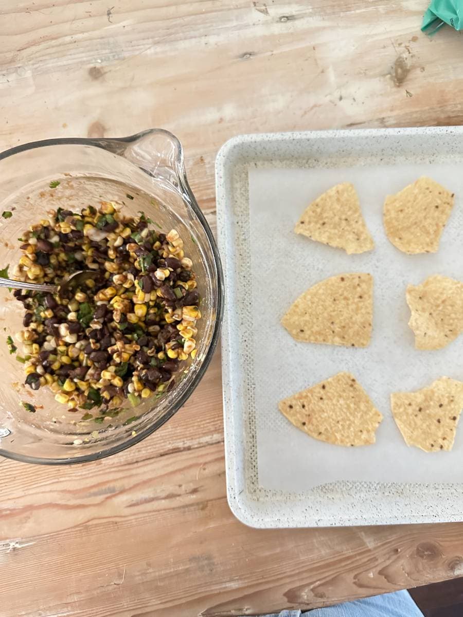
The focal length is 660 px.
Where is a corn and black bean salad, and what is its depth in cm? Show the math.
Location: (107, 308)
Endpoints: (101, 203), (110, 416)
Apparent size = √((110 - 101)² + (416 - 203)²) = 213 px
Actual size ≈ 12.7 cm
Depth = focal length · actual size / apparent size = 660 · 12.7 / 213 = 39.4 cm
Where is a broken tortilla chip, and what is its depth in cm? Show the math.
Location: (334, 412)
Endpoints: (280, 402), (380, 419)
Apparent size = √((380 - 280)² + (419 - 402)²) = 101 px
Actual size ≈ 6.9 cm
Depth = focal length · actual size / apparent size = 660 · 6.9 / 101 = 45.1 cm
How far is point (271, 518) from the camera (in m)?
0.440
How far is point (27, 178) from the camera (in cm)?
39.1
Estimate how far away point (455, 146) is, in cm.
46.3
